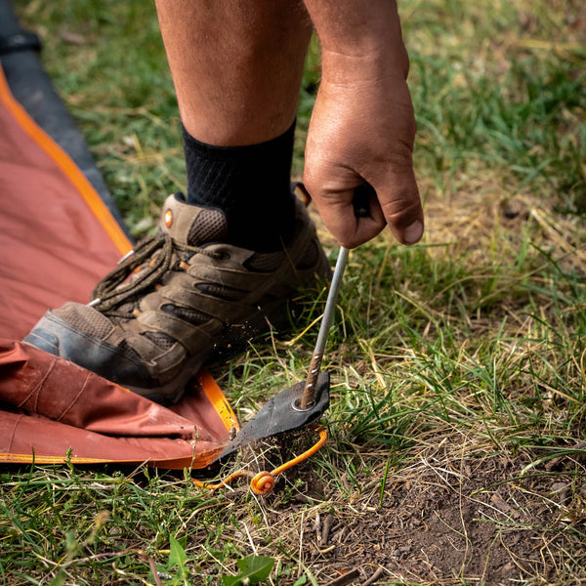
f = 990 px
The black sock less wide than 20 centimeters?
Answer: Yes.
The orange guyline cord is how far from the camera?
Answer: 76.5 centimeters.
Give me the range from the camera to the hiking shoe seen at (183, 303).
Answer: 89.0 centimeters.
Tell me how wide the metal stake driver tool seen at (332, 298) is.
Answer: 0.8 centimeters.
